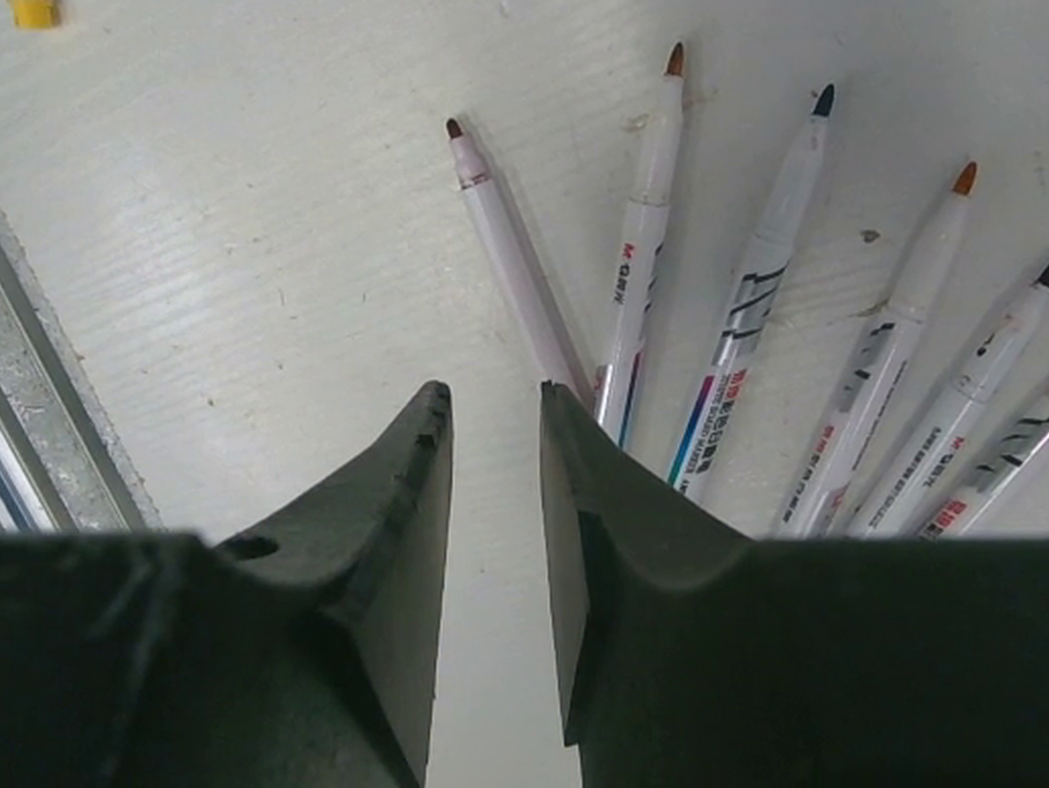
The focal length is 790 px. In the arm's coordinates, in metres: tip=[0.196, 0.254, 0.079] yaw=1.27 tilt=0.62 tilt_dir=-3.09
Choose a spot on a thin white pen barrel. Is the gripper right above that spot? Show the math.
Thin white pen barrel: at (648, 220)
Where the gripper would land: (555, 305)
Offset right in the image ~ 0.023 m
Offset up in the image ~ 0.025 m
Image right, in the arm's axes = (cos(yaw), sin(yaw)) = (cos(1.27), sin(1.27)) = (0.296, 0.955)
Image up, in the arm's axes = (-sin(yaw), cos(yaw)) = (-0.955, 0.296)
Move = offset right * image right + offset up * image up = 0.023 * (0.296, 0.955) + 0.025 * (-0.955, 0.296) = (-0.017, 0.029) m
New position = tip + move = (0.196, 0.254) + (-0.017, 0.029) = (0.179, 0.283) m
Length of the move = sqrt((-0.017)**2 + 0.029**2) = 0.034 m
Lined up (within 0.02 m)? 0.034 >= 0.02, so no
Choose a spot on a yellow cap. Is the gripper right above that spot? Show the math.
Yellow cap: at (35, 15)
Where the gripper would land: (555, 305)
Offset right in the image ~ -0.141 m
Offset up in the image ~ 0.072 m
Image right, in the arm's axes = (cos(yaw), sin(yaw)) = (cos(1.27), sin(1.27)) = (0.296, 0.955)
Image up, in the arm's axes = (-sin(yaw), cos(yaw)) = (-0.955, 0.296)
Move = offset right * image right + offset up * image up = -0.141 * (0.296, 0.955) + 0.072 * (-0.955, 0.296) = (-0.110, -0.113) m
New position = tip + move = (0.196, 0.254) + (-0.110, -0.113) = (0.086, 0.141) m
Length of the move = sqrt((-0.110)**2 + (-0.113)**2) = 0.158 m
Lined up (within 0.02 m)? 0.158 >= 0.02, so no
